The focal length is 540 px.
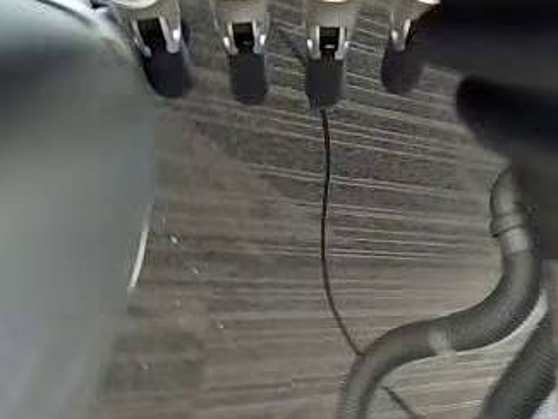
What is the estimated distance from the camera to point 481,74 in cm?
6.5

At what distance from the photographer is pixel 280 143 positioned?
0.653m

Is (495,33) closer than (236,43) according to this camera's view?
Yes

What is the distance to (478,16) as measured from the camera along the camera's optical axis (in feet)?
0.202

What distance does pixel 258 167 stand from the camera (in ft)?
2.134

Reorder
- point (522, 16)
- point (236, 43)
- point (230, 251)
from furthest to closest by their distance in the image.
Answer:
point (230, 251)
point (236, 43)
point (522, 16)

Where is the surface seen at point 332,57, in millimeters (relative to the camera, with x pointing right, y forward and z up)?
(17, 168, 48)

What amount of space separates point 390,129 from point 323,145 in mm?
99

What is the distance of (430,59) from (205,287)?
2.037ft

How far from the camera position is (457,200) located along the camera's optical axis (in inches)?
30.17

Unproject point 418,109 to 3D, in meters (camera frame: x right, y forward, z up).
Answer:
(0.190, 0.712, 0.137)

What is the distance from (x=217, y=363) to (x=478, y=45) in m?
0.686

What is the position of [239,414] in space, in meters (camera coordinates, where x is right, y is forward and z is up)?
(-0.051, 0.730, -0.276)

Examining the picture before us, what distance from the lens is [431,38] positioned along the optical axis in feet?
0.224

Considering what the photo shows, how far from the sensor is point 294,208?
681 mm

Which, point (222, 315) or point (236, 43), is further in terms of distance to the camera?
point (222, 315)

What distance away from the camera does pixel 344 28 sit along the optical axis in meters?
0.156

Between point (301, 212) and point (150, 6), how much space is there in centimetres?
55.0

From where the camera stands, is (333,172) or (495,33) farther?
(333,172)

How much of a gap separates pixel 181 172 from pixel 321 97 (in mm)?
463

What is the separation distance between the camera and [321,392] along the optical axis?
763mm

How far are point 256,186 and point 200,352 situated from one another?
0.736ft

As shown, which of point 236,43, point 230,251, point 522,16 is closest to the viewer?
point 522,16
